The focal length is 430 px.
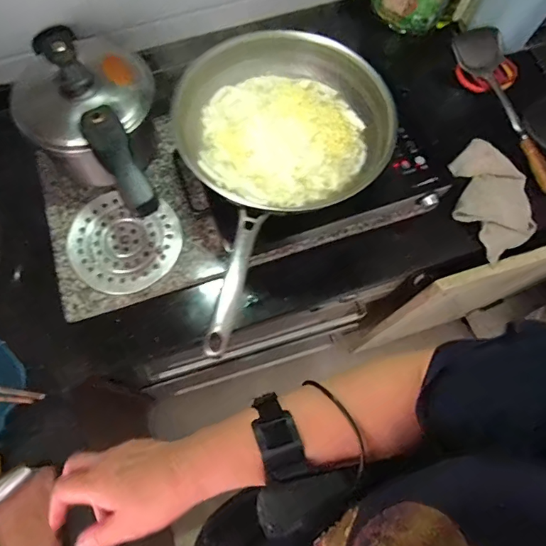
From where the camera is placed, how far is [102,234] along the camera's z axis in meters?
0.70

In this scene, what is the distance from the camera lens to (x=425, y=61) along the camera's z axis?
3.064 ft

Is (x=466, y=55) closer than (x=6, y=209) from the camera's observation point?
No

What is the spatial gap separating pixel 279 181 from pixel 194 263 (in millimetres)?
194

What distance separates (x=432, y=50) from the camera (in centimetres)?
91.9

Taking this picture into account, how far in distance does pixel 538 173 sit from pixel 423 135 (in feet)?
0.83

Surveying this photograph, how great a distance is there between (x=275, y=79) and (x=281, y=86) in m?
0.02

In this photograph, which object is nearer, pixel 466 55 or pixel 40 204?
pixel 40 204

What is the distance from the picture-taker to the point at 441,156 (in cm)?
98.8

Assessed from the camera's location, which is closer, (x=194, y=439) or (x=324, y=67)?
(x=194, y=439)

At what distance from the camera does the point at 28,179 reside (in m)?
0.72

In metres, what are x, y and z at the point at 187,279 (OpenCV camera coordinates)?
(-0.144, 0.009, 0.702)

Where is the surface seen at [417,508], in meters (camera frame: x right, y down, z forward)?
(0.080, 0.133, 0.264)

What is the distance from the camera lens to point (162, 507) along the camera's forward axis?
351 millimetres

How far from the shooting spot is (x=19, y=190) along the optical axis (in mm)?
711

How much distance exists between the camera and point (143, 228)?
0.71 m

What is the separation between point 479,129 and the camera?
0.91 metres

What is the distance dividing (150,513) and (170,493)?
0.02m

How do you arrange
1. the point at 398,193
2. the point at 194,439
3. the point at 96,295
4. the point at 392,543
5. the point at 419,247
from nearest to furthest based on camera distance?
1. the point at 392,543
2. the point at 194,439
3. the point at 96,295
4. the point at 398,193
5. the point at 419,247

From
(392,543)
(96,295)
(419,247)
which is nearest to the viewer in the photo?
(392,543)

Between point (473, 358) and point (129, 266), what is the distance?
1.709 feet

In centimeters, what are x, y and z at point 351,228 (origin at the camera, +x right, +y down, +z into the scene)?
(12.9, -7.9, 75.8)

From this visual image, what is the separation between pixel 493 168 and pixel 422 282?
24.8 centimetres
